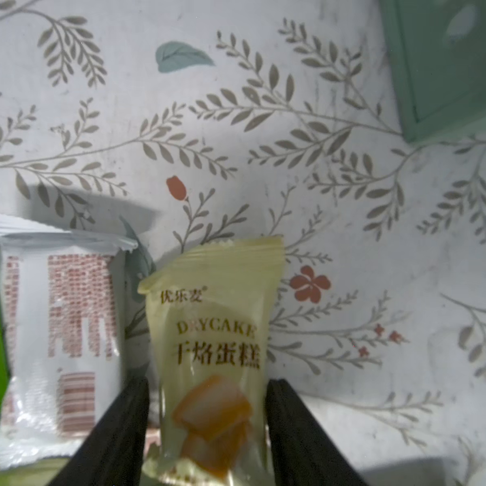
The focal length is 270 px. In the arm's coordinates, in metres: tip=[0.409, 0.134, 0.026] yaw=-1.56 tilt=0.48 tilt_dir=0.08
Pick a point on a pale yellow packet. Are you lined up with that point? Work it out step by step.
Pale yellow packet: at (212, 319)
Spot straight below the gripper: (212, 393)
Gap right in the image ≈ 0.000 m
Gap up in the image ≈ 0.025 m
Image right, in the arm's axes = (cos(yaw), sin(yaw)) = (cos(-1.56), sin(-1.56)) = (0.011, -1.000)
Image up, in the arm's axes = (-sin(yaw), cos(yaw)) = (1.000, 0.011)
Move = gap right · image right + gap up · image up = 0.000 · (0.011, -1.000) + 0.025 · (1.000, 0.011) = (0.025, 0.000) m
Target = tip + move = (0.409, 0.134) + (0.025, 0.000) = (0.434, 0.134) m
Distance to move = √(0.025² + 0.000²) = 0.025 m
Lined up (within 0.02 m)? 0.025 ≥ 0.02, so no
